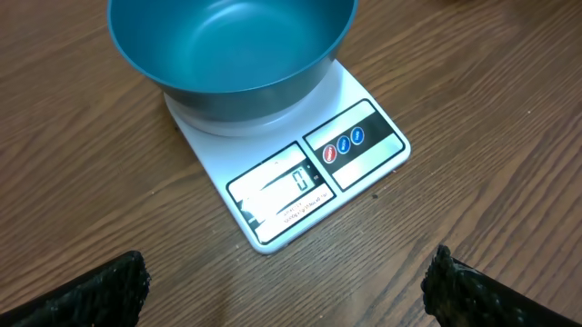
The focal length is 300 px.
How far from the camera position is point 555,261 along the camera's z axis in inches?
8.69

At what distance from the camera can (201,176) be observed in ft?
0.838

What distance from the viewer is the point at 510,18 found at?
1.035 ft

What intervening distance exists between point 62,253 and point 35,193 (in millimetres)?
65

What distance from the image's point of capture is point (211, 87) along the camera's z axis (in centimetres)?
24.9

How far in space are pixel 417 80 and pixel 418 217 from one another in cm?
13.7

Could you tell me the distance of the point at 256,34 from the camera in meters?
0.267

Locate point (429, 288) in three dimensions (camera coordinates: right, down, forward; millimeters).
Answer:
(47, 42, 99)

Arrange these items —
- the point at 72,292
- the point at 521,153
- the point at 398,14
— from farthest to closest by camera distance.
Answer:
the point at 398,14
the point at 521,153
the point at 72,292

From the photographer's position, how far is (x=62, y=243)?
23.6cm

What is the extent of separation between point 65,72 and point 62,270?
0.672 feet

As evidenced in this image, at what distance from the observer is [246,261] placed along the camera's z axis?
0.744 feet

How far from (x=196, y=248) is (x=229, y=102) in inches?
4.83

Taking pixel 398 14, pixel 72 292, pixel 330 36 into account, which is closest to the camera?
pixel 72 292

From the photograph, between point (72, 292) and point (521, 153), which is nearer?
point (72, 292)

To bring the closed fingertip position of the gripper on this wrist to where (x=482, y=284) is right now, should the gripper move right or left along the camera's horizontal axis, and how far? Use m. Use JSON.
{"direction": "right", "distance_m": 0.049}

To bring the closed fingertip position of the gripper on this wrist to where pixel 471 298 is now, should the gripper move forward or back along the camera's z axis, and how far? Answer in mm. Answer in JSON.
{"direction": "back", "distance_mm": 20}

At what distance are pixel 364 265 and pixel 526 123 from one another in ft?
0.659

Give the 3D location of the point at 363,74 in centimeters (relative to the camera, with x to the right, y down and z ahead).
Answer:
(7.1, -9.0, 29.3)

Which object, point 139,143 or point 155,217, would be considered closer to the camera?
point 155,217

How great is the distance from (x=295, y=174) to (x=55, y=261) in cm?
20.2

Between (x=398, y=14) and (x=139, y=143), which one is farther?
(x=398, y=14)

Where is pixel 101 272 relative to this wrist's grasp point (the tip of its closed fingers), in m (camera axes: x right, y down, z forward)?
(-0.049, -0.006, -0.019)

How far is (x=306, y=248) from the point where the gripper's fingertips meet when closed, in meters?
0.138

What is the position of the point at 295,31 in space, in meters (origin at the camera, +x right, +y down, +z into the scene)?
(0.003, -0.120, 0.265)

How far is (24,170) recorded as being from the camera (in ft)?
0.866

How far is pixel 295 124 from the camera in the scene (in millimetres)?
246
